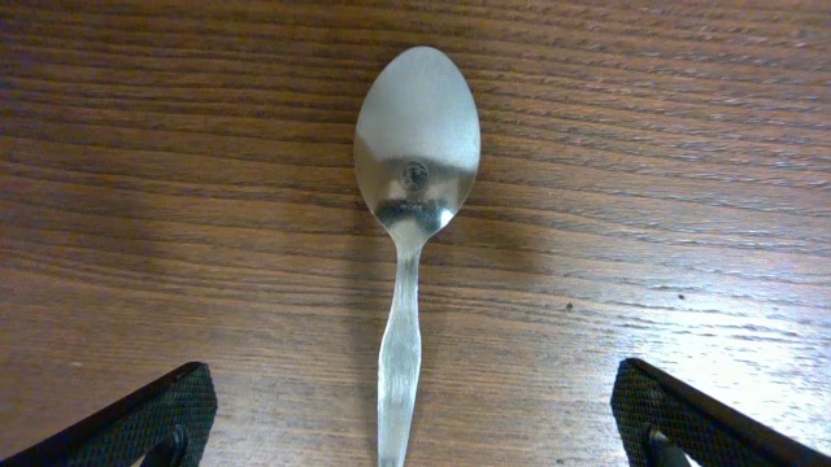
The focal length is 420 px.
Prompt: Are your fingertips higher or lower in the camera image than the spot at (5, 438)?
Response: In the camera image, the fingertips appear higher than the spot at (5, 438).

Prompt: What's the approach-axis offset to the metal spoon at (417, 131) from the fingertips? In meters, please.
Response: It's 0.023 meters.

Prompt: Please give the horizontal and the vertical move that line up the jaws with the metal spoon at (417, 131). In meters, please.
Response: Approximately 0.001 meters to the right and 0.052 meters up.

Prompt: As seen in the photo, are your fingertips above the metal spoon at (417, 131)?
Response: No.

